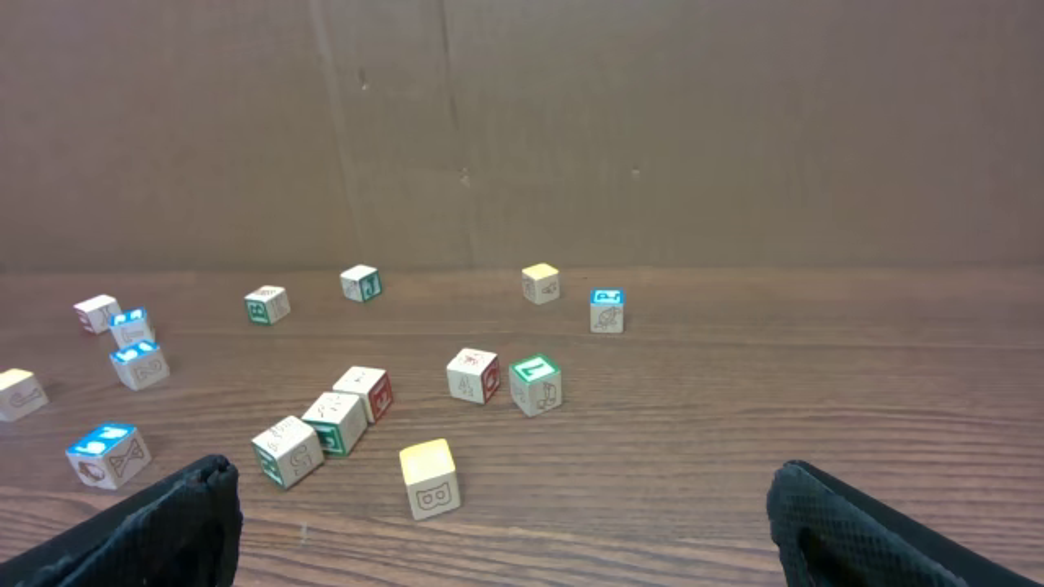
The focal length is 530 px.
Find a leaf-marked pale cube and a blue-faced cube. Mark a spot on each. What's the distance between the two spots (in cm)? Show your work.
Leaf-marked pale cube: pixel (426, 459), depth ≈ 31.9 cm
Blue-faced cube: pixel (110, 455), depth ≈ 34.9 cm
Offset across the image ≈ 21.7 cm
Depth offset = 34.9 - 31.9 = 3.0 cm
Distance = √(offset across the image² + depth offset²) = √(21.7² + 3.0²) = 21.9 cm
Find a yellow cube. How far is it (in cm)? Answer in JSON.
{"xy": [542, 287], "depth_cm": 54.6}
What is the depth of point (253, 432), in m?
0.399
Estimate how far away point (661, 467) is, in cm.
33.7
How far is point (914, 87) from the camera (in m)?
0.496
